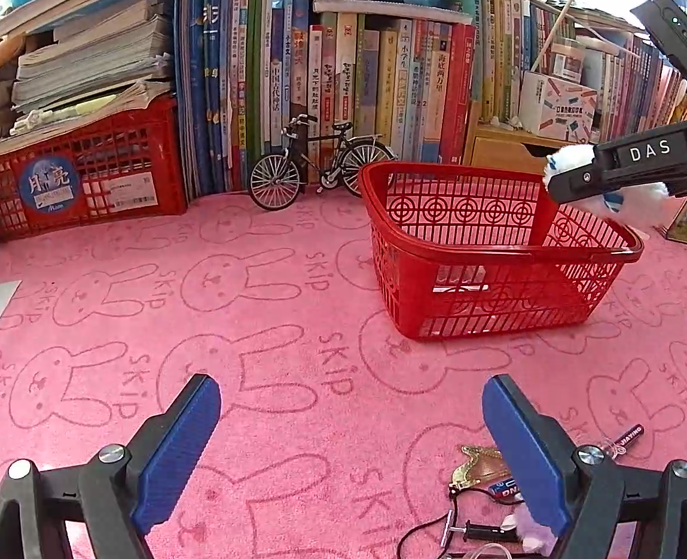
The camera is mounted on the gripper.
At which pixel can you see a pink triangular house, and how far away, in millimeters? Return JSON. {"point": null, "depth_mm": null}
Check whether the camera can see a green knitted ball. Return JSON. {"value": false}
